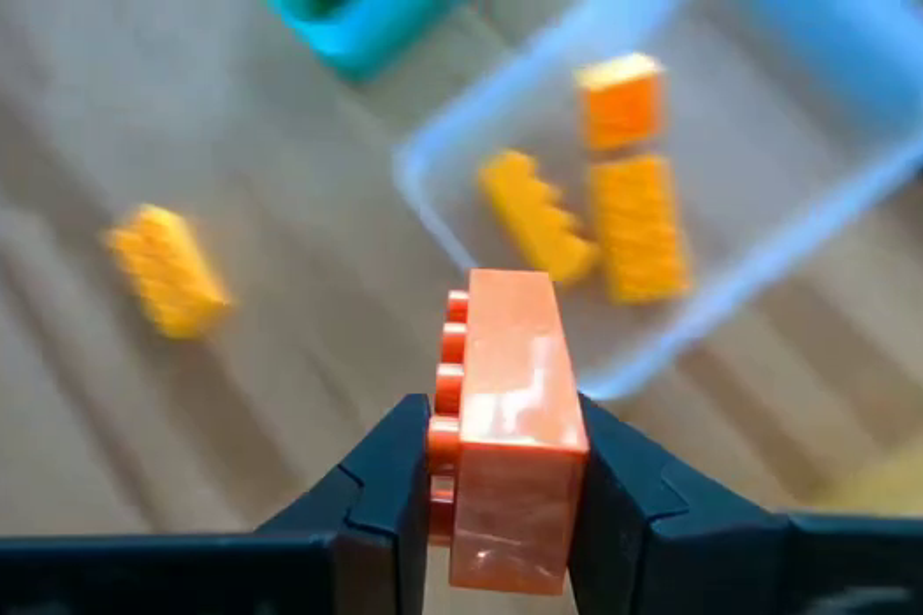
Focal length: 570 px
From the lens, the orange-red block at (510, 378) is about 0.09 m away.
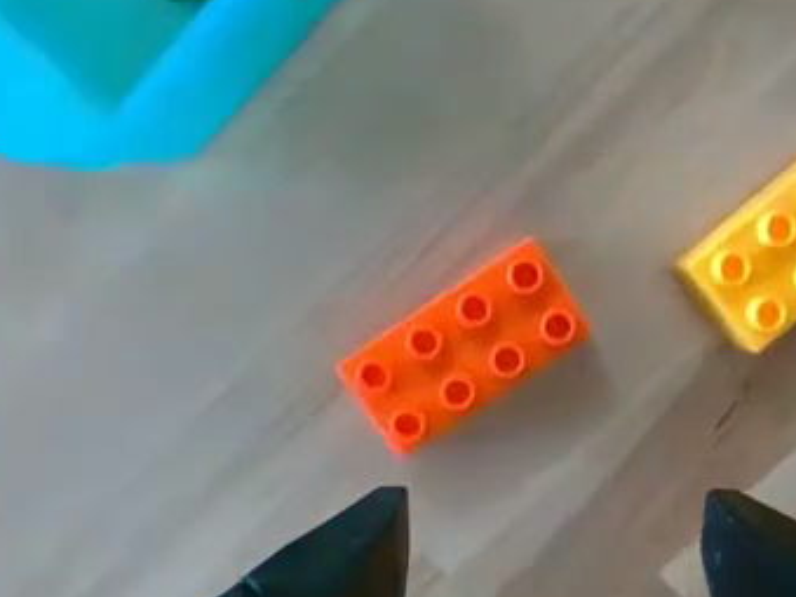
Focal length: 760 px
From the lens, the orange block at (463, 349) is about 0.21 m away.
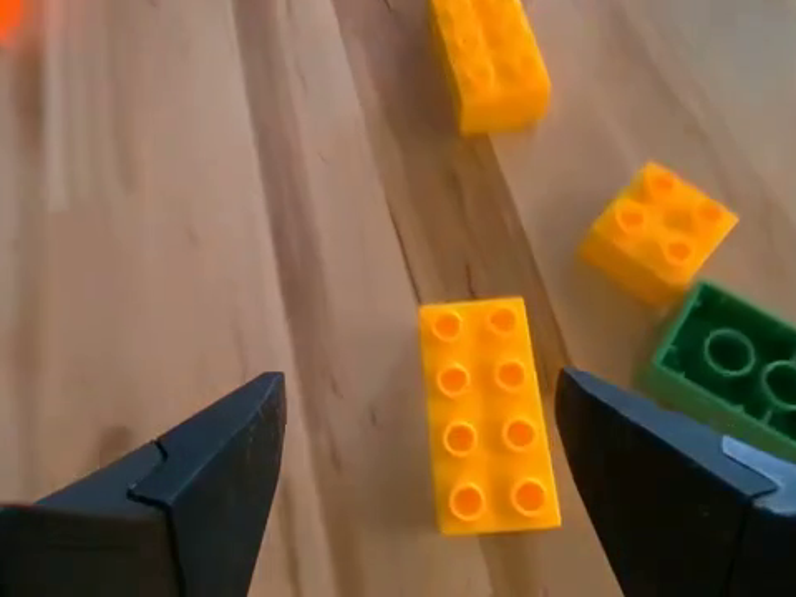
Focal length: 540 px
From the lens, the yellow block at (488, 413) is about 0.15 m away.
